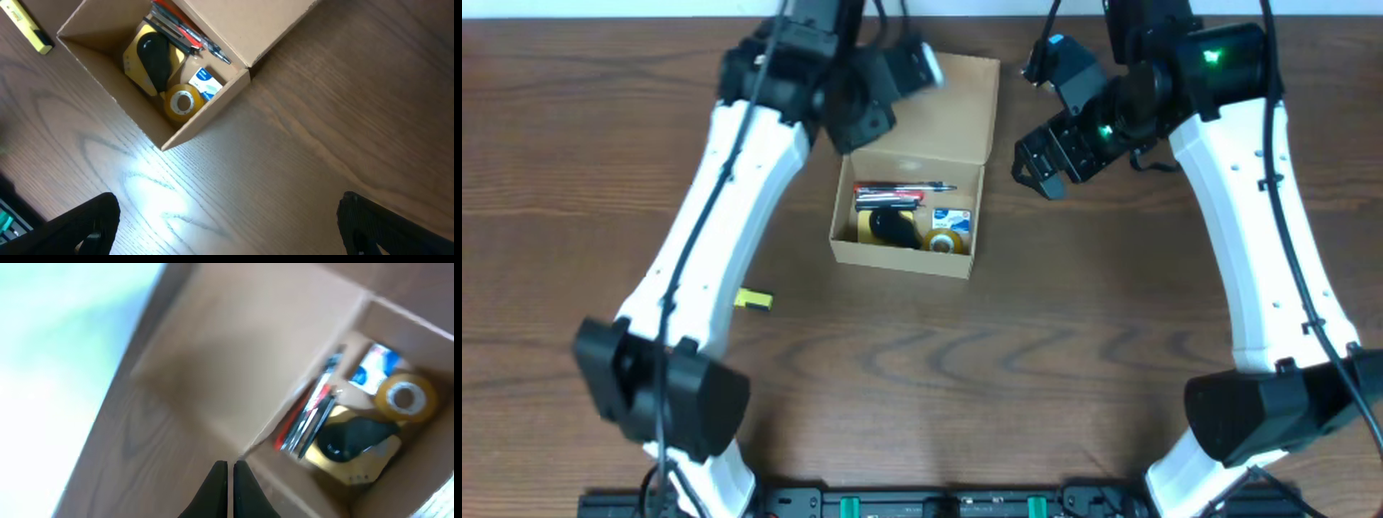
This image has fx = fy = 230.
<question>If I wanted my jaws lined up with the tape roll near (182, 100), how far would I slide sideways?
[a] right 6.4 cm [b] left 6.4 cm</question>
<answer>b</answer>
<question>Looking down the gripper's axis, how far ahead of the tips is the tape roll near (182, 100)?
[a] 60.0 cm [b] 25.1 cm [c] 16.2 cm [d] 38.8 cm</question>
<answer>b</answer>
